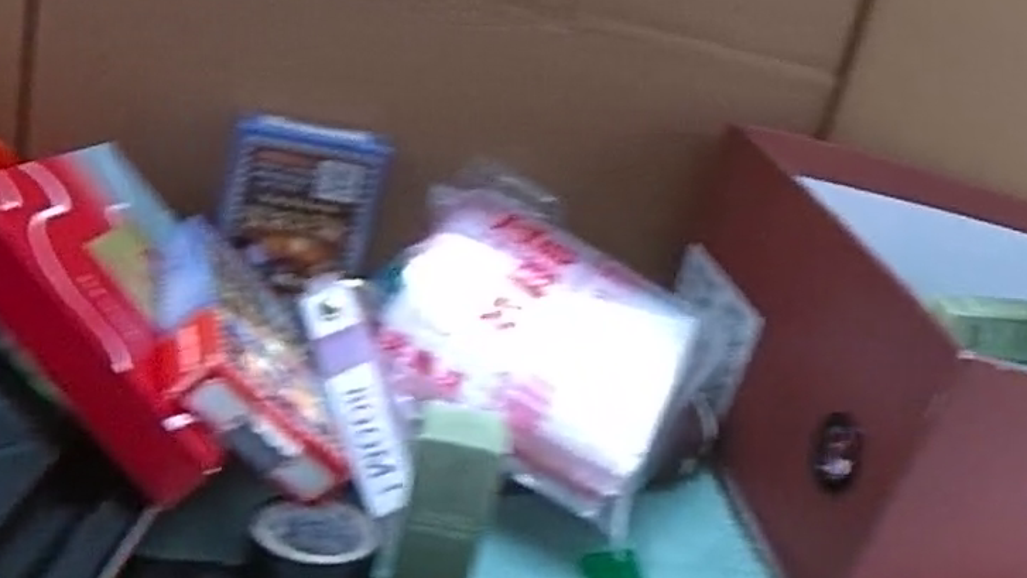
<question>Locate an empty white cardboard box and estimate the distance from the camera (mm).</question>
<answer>I can't answer that: there isn't an empty white cardboard box in the photo.</answer>
